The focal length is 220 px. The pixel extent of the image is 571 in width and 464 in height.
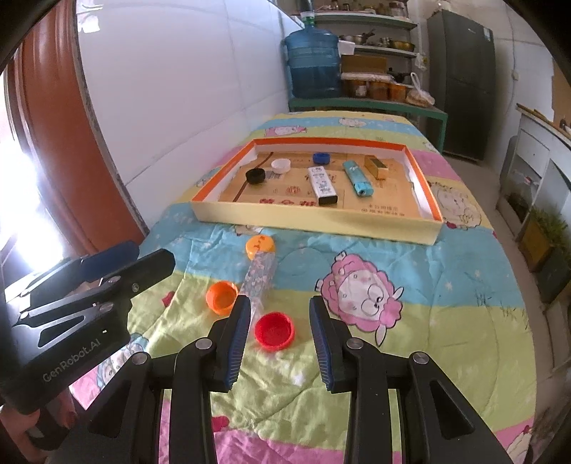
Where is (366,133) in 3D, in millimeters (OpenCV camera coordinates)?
(213, -278, 474)

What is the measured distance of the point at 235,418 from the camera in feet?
0.388

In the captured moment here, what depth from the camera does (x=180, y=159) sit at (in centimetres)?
34.5

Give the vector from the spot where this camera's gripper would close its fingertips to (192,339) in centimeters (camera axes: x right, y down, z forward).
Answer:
(-7.7, 4.5, 3.5)

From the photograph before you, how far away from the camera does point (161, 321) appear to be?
0.593 feet

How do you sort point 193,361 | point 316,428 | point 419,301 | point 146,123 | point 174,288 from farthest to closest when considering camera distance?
point 146,123 > point 174,288 > point 419,301 > point 316,428 > point 193,361

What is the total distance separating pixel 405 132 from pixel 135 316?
696mm

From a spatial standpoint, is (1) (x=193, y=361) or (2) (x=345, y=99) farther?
(2) (x=345, y=99)

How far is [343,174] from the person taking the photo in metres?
0.314

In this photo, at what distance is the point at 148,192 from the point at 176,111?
0.517ft

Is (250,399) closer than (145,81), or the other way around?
(250,399)

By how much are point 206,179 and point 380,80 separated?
1.001 metres

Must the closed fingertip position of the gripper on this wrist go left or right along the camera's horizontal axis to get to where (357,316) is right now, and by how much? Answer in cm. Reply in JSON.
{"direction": "right", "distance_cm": 6.1}

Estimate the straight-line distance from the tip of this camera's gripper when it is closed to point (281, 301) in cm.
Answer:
5.8

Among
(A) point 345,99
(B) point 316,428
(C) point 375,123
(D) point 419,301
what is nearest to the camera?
(B) point 316,428

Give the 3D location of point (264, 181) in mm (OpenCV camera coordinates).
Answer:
(-27, -96, 326)

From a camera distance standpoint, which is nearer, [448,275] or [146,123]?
[448,275]

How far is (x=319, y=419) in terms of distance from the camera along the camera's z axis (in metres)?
0.113

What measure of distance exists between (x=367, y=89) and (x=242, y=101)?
72.2 cm

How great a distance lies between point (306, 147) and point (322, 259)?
26.8 cm

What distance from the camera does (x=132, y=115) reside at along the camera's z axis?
224mm

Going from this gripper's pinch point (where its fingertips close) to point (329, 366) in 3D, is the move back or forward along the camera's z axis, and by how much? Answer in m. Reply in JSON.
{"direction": "back", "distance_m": 0.059}

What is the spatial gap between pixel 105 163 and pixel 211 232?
18.0cm

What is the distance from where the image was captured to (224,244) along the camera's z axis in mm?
246

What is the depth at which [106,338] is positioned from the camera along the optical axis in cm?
6.1

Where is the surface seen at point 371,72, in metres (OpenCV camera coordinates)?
(0.463, -0.890, 0.812)

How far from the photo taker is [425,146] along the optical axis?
1.335ft
